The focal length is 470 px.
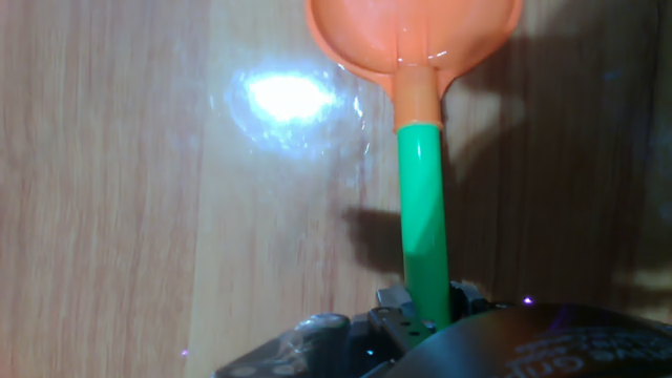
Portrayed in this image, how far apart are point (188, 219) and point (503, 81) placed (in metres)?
0.192

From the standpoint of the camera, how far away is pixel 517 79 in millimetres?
251

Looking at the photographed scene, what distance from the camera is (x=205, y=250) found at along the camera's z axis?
0.919 feet

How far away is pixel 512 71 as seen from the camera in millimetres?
251

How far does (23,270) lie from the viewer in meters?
0.289

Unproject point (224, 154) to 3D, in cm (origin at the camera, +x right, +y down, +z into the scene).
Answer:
(-6.7, -2.1, 26.8)

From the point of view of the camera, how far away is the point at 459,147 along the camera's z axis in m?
0.260

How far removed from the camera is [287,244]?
277mm

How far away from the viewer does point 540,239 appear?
0.878 feet

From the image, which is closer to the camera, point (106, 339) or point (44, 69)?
point (44, 69)

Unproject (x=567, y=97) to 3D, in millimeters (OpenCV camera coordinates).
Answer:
(118, -50, 252)

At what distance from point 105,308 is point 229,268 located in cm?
8.2

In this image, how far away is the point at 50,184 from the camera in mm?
277

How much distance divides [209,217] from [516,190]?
0.174 metres

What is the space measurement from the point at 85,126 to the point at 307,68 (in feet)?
0.426

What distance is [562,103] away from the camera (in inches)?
9.95

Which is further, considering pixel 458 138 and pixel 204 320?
pixel 204 320

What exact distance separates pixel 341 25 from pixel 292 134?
0.235 ft

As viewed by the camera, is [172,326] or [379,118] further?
[172,326]

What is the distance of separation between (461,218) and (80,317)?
0.780 feet

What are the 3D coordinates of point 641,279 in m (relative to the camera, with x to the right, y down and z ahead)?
(0.168, 0.049, 0.269)
